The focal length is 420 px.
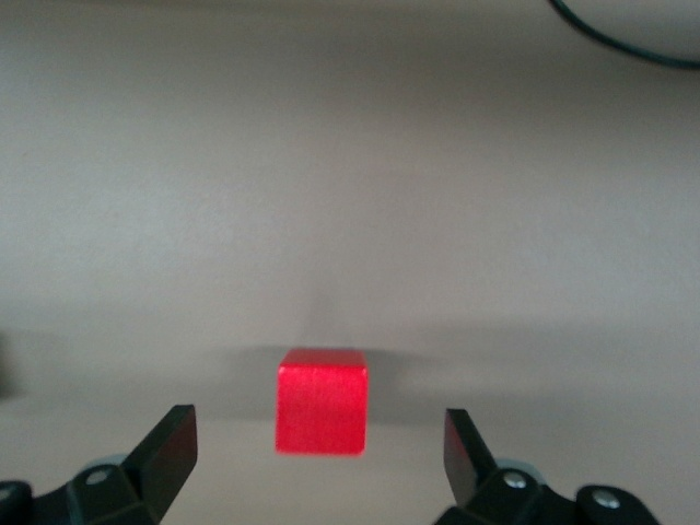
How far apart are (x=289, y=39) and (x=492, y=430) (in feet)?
1.14

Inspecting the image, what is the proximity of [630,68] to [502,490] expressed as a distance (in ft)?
1.20

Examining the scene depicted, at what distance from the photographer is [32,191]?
33.0 cm

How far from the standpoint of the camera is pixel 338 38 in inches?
13.17

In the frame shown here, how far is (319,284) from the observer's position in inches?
13.02

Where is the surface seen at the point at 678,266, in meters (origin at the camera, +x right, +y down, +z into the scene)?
(0.260, 0.002, 0.334)

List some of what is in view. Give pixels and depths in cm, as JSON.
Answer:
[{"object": "red block", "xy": [319, 401], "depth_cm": 23.9}]

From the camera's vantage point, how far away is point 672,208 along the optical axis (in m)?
0.34

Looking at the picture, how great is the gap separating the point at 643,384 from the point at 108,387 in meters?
0.42

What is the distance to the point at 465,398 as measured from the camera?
0.33 m

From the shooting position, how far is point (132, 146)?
13.05 inches

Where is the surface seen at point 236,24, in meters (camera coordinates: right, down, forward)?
(-0.092, -0.191, 0.334)

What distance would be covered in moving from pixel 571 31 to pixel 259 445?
411 millimetres

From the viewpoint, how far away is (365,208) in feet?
1.09

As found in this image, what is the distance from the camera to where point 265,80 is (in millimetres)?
333
